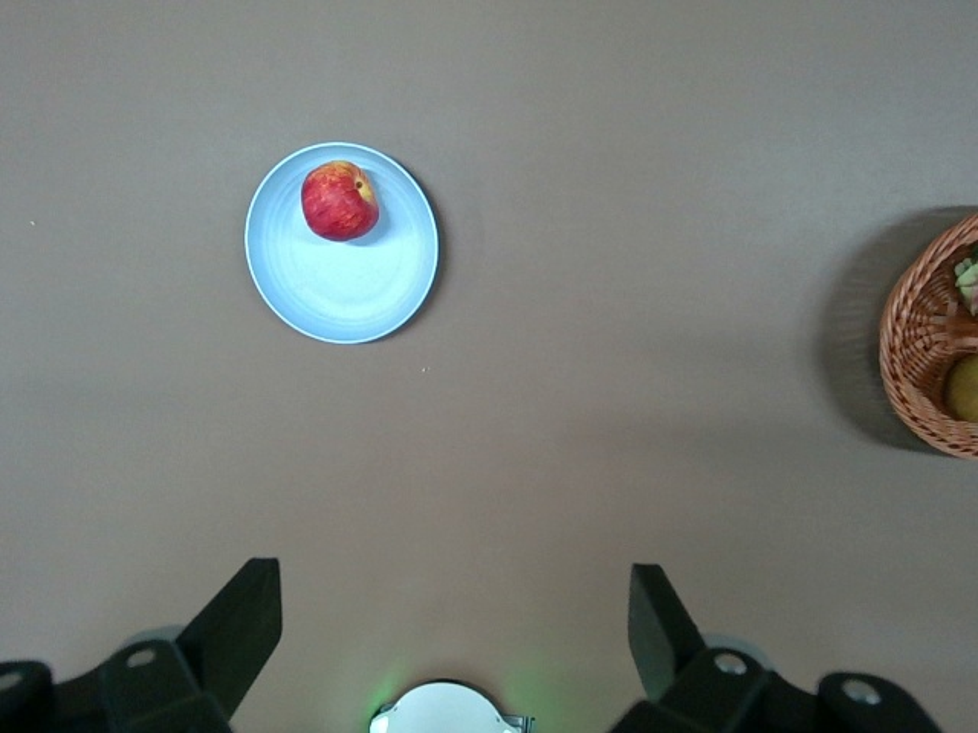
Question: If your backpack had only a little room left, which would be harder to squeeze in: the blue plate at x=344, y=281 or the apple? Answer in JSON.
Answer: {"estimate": "the blue plate"}

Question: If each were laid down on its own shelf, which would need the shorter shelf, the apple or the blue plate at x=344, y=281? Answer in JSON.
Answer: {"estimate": "the apple"}

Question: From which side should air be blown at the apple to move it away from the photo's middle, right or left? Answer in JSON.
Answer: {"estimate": "right"}

